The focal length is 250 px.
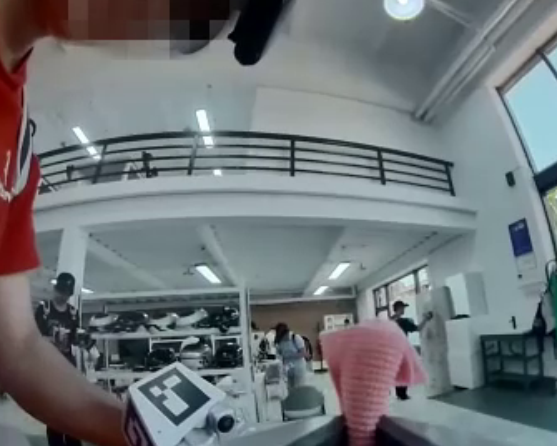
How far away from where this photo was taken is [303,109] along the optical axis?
13.577ft

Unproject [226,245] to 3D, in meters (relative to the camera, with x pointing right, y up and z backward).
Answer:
(-0.857, -0.354, -4.353)

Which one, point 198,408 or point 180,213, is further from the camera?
point 180,213

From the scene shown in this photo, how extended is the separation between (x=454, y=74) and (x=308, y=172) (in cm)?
279.0

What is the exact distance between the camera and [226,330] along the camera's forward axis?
2492 mm

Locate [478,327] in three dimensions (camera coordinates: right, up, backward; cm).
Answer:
(257.3, -128.3, -236.5)

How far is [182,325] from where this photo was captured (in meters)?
2.655

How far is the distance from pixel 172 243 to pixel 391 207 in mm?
3401

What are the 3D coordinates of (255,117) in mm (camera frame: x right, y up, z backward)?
(-402, 1613, -4040)

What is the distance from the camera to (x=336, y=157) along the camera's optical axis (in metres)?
3.608

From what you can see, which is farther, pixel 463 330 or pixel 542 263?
pixel 463 330

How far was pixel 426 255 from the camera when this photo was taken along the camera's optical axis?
412.7 cm

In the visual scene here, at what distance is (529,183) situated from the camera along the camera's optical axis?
7.017ft

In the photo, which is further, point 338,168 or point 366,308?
point 366,308

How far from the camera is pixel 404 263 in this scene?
184.71 inches

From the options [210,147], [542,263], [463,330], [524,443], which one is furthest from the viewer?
[210,147]

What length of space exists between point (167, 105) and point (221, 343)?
5064 millimetres

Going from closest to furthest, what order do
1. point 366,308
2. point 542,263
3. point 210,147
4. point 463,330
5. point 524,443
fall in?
point 524,443, point 542,263, point 463,330, point 210,147, point 366,308

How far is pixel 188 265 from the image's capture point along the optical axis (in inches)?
197.66

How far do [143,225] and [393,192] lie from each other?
2971 millimetres

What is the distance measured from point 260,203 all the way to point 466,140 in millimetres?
3330

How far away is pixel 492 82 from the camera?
286.4cm

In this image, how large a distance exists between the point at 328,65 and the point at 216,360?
4826 mm
